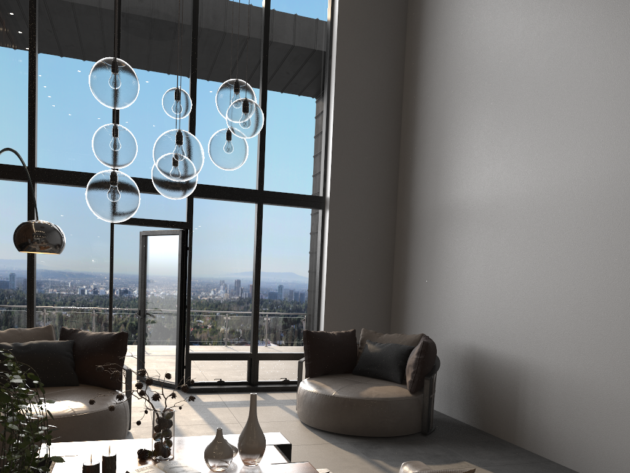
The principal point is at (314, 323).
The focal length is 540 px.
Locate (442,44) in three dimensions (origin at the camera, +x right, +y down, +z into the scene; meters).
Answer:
(1.46, -3.21, 6.17)

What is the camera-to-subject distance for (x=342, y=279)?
700 centimetres

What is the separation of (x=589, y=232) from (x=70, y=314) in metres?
5.40

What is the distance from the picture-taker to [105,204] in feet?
7.90

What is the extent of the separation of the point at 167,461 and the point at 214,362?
3983mm

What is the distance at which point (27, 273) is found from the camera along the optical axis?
597 cm

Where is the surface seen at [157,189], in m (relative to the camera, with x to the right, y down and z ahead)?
(-0.82, -0.71, 2.82)

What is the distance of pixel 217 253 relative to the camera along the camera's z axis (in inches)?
265

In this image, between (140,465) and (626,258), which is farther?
(626,258)

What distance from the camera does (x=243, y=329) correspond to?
22.7 ft

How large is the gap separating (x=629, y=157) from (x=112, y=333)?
4.25m

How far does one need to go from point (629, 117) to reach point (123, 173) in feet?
11.4

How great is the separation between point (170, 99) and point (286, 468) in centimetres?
214

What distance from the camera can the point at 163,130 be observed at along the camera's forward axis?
640cm

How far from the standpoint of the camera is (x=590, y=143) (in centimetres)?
414

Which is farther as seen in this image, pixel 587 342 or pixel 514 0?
pixel 514 0

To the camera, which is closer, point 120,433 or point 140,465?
point 140,465

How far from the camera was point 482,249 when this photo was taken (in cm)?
539

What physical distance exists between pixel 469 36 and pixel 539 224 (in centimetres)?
243

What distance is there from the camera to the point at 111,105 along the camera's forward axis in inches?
106

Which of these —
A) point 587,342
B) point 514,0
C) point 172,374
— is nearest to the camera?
point 587,342

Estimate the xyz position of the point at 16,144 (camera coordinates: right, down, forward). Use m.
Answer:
(-3.28, -1.98, 5.93)

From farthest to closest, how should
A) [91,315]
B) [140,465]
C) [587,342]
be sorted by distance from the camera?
[91,315] → [587,342] → [140,465]
